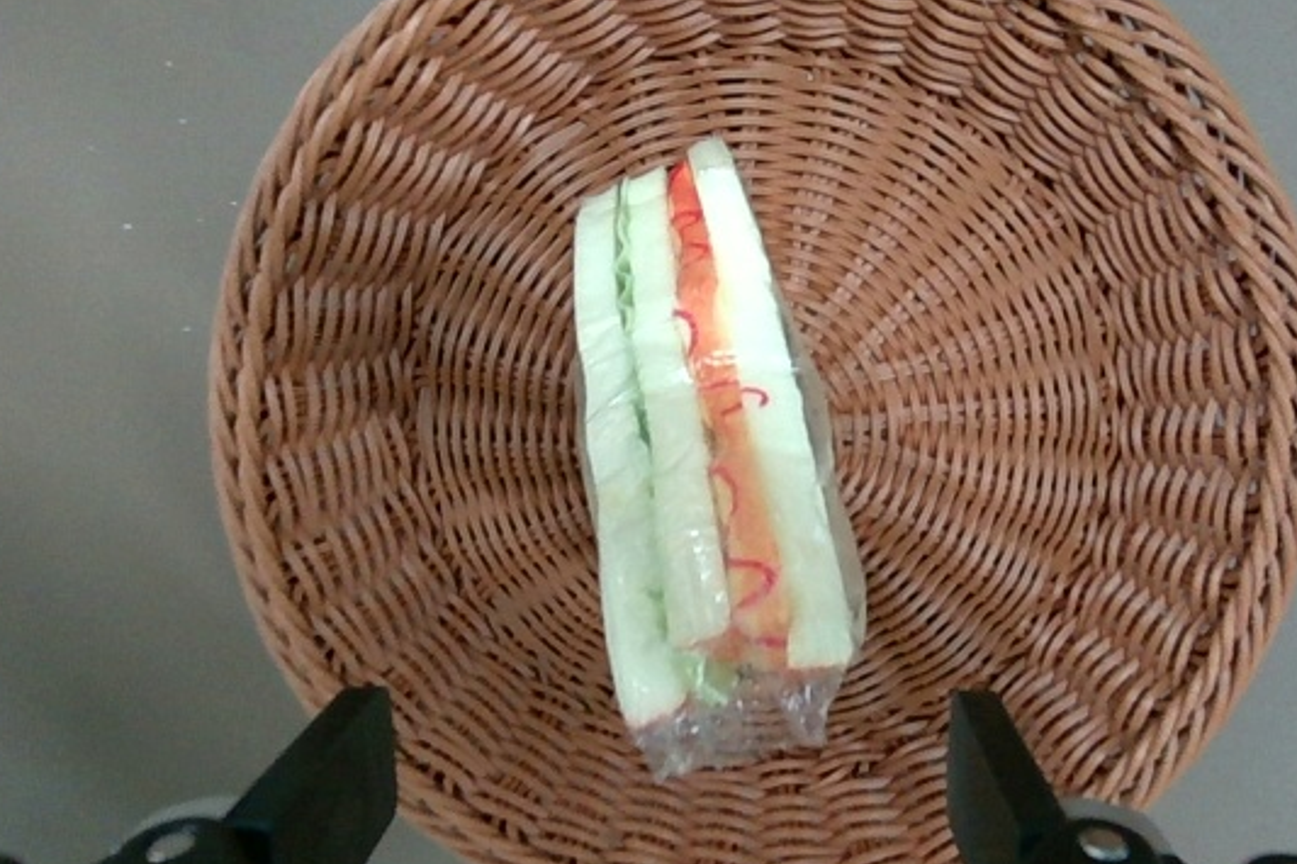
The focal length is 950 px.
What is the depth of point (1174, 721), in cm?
24.7
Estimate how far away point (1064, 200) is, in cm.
27.3
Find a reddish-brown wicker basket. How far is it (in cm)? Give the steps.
Pixel: (1030, 229)
Endpoints: (281, 662), (1247, 124)
Apparent size = sqrt((1247 - 281)**2 + (662 - 124)**2) = 1106 px
Actual size ~ 29.0 cm
Depth = focal length * actual size / apparent size = 950 * 29.0 / 1106 = 24.9 cm
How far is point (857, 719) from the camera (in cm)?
29.7
